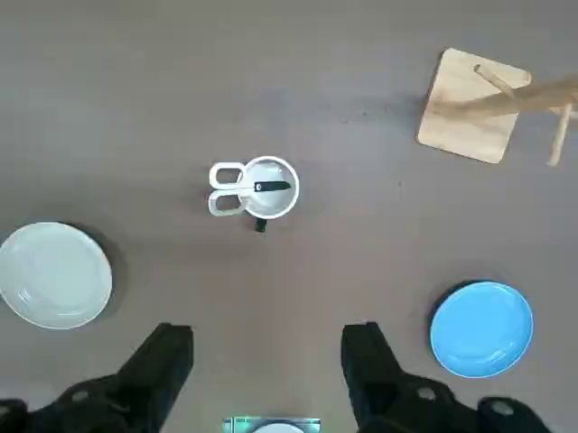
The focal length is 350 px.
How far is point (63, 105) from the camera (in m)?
0.59
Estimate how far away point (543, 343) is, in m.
0.69
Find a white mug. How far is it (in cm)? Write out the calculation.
Pixel: (269, 205)
Edge pixels: (213, 188), (299, 188)
Size in pixels = 299 − 213 = 86 px
Physical size ≈ 13.3 cm
Depth = focal length × physical size / size in pixels = 350 × 13.3 / 86 = 54.1 cm
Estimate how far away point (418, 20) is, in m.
0.58
